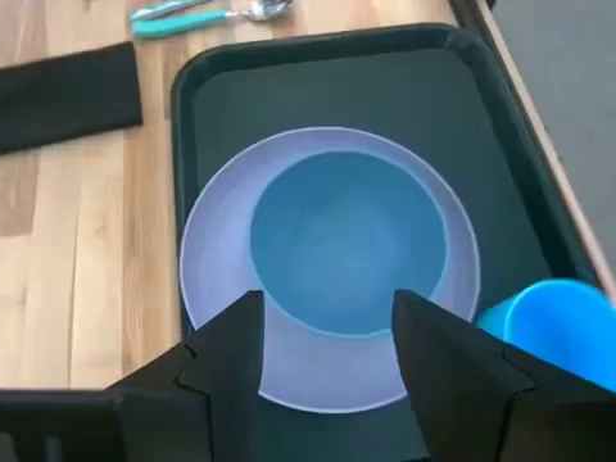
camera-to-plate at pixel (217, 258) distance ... 37.0cm
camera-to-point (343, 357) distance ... 34.5cm
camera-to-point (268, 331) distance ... 35.3cm
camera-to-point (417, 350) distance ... 9.0cm
